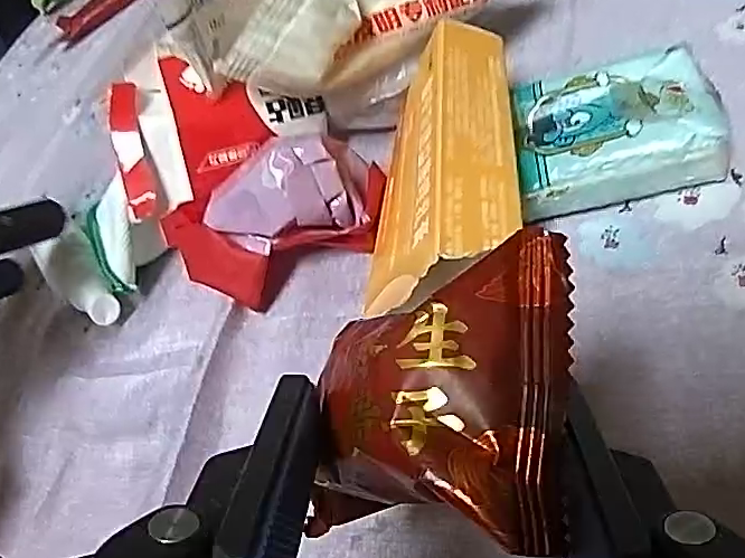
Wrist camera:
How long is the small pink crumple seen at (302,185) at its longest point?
Measured along its longest side, the small pink crumple seen at (302,185) is about 5.9 cm.
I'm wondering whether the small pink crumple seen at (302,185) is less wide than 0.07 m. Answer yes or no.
yes
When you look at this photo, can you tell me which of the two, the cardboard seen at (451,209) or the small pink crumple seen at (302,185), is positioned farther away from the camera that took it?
Of the cardboard seen at (451,209) and the small pink crumple seen at (302,185), the more distant from the viewpoint is the small pink crumple.
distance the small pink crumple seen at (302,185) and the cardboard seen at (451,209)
A string stretched from the small pink crumple seen at (302,185) to the cardboard seen at (451,209) would measure 6.7 cm.
